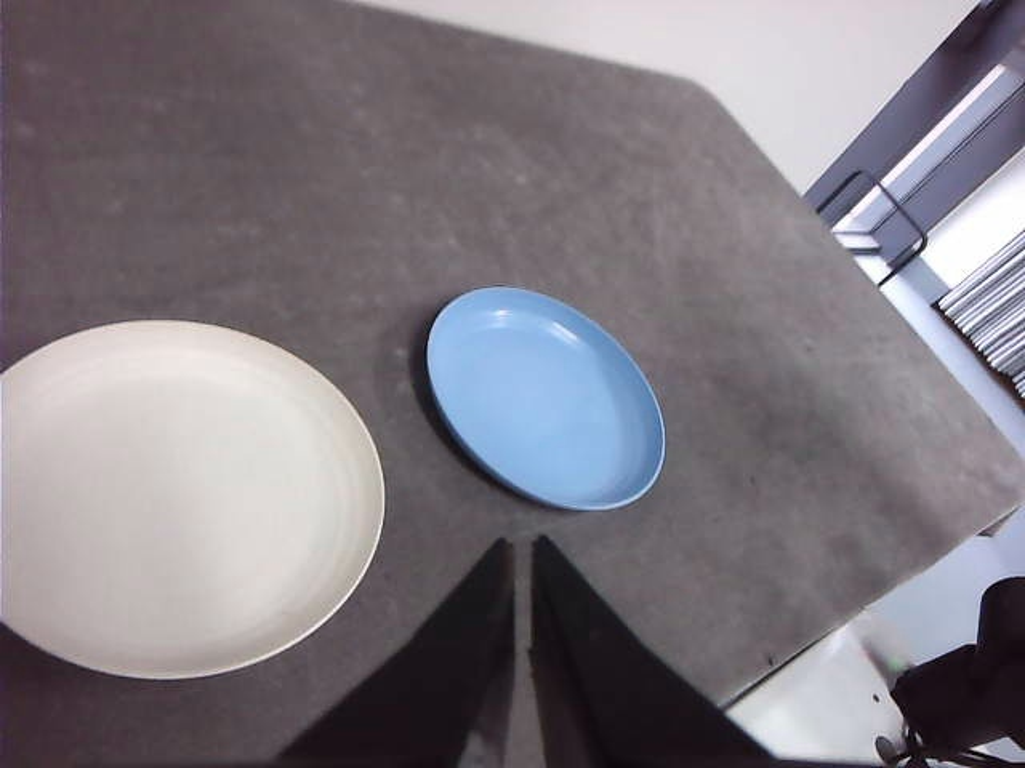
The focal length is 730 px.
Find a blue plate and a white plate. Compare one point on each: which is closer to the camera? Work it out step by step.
Blue plate: pixel (545, 396), depth ≈ 55.7 cm
White plate: pixel (167, 488), depth ≈ 38.4 cm
Depths: 38.4 < 55.7
Closer to the camera: white plate
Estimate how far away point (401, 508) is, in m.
0.443
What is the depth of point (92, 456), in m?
0.375
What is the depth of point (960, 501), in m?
0.777
